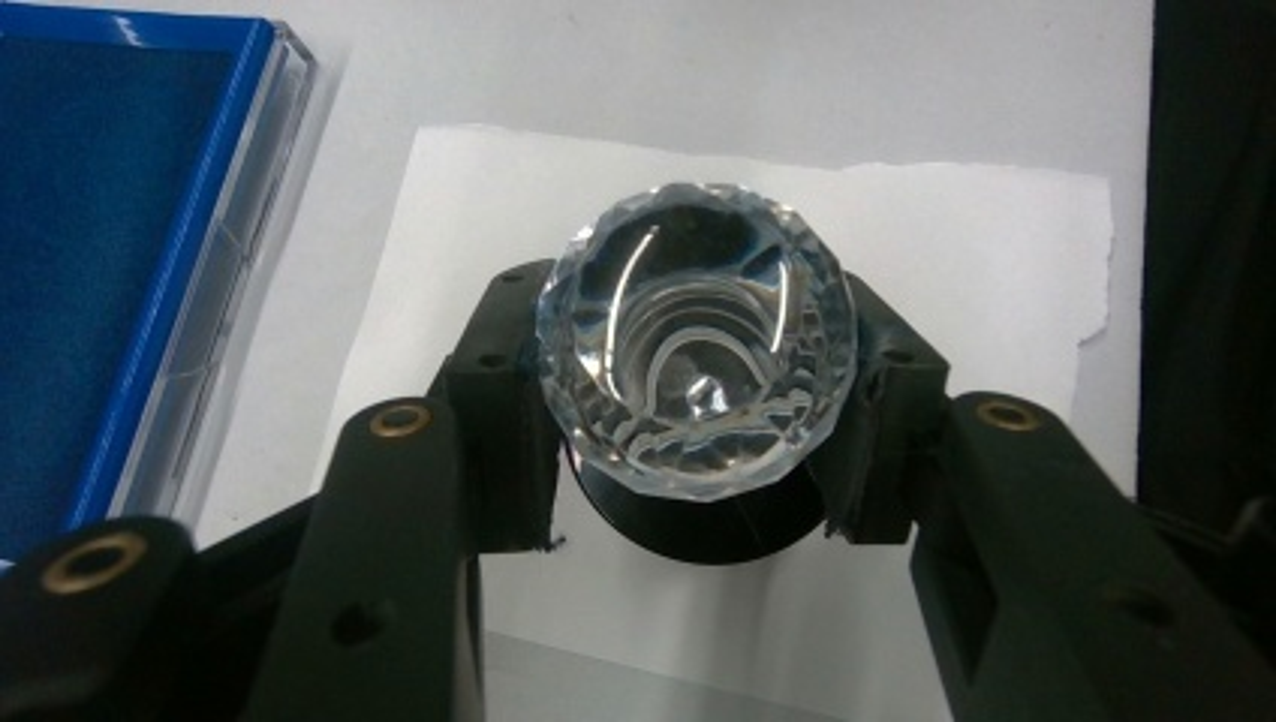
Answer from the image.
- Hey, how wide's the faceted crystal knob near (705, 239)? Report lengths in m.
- The real-world width of the faceted crystal knob near (705, 239) is close to 0.045 metres.
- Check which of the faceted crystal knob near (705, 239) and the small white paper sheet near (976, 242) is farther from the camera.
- Out of the faceted crystal knob near (705, 239) and the small white paper sheet near (976, 242), the one further from the camera is the small white paper sheet.
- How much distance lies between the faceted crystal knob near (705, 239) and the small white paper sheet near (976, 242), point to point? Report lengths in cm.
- The small white paper sheet near (976, 242) lies at a distance from the faceted crystal knob near (705, 239) of about 6.5 centimetres.
